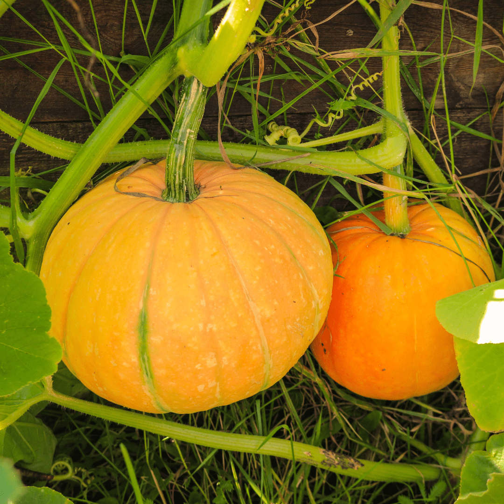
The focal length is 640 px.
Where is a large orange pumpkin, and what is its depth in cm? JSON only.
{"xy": [185, 288], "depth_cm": 56.6}
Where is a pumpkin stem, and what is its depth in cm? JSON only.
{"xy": [185, 144], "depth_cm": 61.8}
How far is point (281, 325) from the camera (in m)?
0.598
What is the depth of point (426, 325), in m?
0.678
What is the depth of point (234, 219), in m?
0.598
